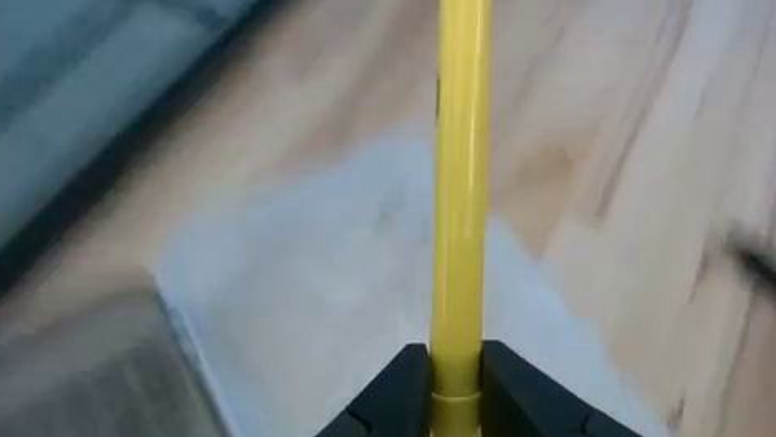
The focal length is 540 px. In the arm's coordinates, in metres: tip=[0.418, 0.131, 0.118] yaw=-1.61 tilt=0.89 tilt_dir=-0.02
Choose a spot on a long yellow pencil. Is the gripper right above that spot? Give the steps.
Long yellow pencil: pixel (459, 189)
Going straight down, the gripper lands at: (458, 370)
Error right in the picture ≈ 0.000 m
Error up in the picture ≈ 0.023 m
Picture right, in the arm's axes = (cos(yaw), sin(yaw)) = (cos(-1.61), sin(-1.61)) = (-0.039, -0.999)
Picture up, in the arm's axes = (-sin(yaw), cos(yaw)) = (0.999, -0.039)
Move = error right * picture right + error up * picture up = 0.000 * (-0.039, -0.999) + 0.023 * (0.999, -0.039) = (0.023, -0.001) m
New position = tip + move = (0.418, 0.131) + (0.023, -0.001) = (0.441, 0.130) m
Distance to move = sqrt(0.023^2 + (-0.001)^2) = 0.023 m
Lined up (within 0.02 m)? 0.023 >= 0.02, so no
